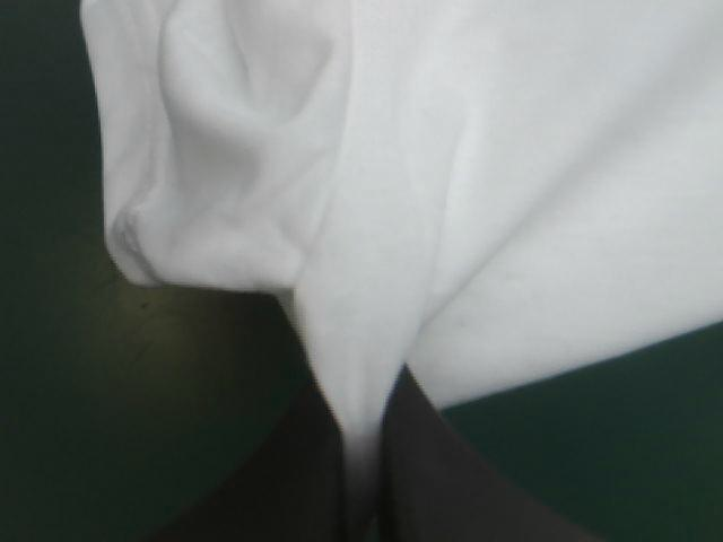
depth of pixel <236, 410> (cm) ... 20.5
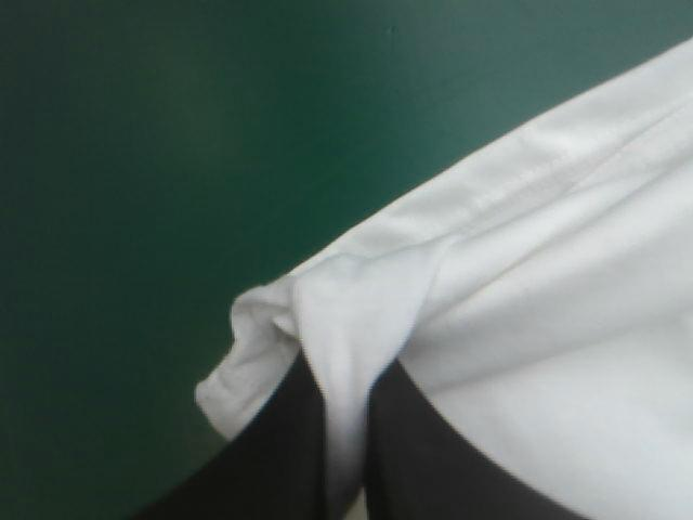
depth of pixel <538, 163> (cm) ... 17.8
